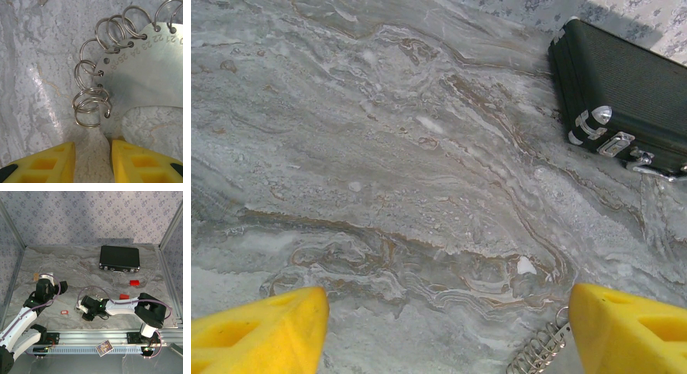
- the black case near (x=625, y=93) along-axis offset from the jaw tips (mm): 332
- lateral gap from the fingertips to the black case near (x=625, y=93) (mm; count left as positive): -228
